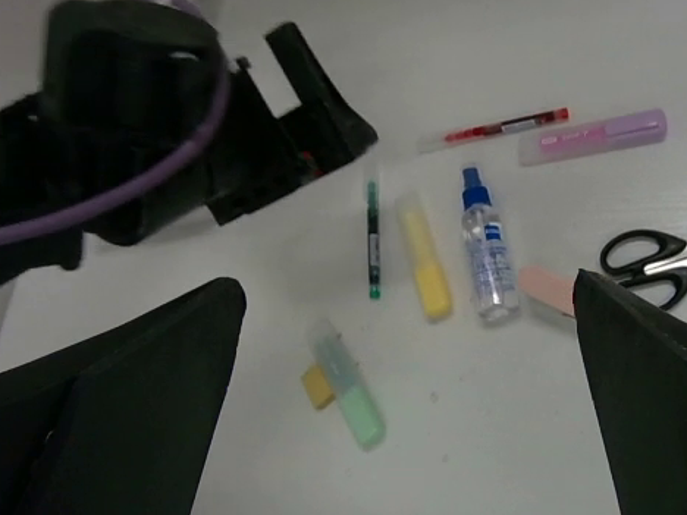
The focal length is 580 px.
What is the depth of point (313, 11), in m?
0.69
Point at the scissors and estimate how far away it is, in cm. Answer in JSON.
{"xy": [674, 264], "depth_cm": 41.2}
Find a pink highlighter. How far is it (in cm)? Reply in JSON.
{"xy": [645, 128], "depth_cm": 44.8}
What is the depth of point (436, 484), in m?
0.44
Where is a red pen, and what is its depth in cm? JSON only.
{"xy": [455, 137], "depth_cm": 53.3}
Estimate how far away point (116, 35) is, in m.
0.24
